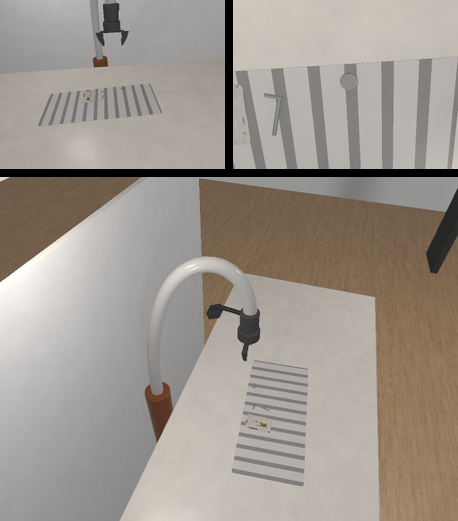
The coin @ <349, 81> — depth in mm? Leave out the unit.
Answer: 348
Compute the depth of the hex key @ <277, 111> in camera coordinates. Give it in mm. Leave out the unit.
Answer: 359
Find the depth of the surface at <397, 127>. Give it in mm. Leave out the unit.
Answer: 379
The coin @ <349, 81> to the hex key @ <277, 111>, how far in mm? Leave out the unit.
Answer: 96
